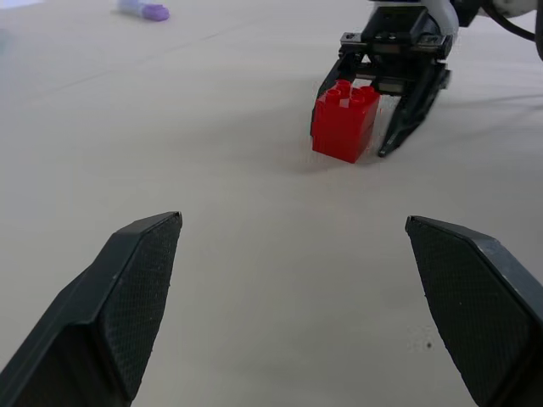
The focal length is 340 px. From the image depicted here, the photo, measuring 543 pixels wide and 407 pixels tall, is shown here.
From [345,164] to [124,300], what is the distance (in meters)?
0.197

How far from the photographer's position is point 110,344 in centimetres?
5.9

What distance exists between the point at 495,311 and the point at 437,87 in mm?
216

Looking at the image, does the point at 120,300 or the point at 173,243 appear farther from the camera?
the point at 173,243

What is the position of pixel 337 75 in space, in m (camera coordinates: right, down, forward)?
(0.052, -0.104, 0.265)

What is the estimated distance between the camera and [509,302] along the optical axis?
0.061m

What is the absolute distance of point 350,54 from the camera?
265 millimetres

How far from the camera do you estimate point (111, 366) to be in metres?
0.061

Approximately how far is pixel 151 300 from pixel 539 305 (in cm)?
7.7

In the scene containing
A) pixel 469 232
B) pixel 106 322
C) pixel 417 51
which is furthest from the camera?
pixel 417 51

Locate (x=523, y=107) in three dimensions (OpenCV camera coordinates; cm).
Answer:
(22.3, -8.6, 29.1)

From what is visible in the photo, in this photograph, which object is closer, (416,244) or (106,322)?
(106,322)

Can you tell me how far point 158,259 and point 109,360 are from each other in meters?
0.027

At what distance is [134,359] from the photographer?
0.068 meters

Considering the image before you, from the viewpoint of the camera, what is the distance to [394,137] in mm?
229

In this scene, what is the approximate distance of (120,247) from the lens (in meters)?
0.071

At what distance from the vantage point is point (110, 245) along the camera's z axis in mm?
72

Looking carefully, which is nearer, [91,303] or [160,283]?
[91,303]

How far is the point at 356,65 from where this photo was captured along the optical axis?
271 mm

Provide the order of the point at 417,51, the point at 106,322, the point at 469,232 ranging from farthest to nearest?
the point at 417,51, the point at 469,232, the point at 106,322

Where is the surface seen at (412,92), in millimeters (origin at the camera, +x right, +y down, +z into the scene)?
(98, -78, 230)

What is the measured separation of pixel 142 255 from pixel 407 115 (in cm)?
20.9

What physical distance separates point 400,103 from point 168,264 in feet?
0.674
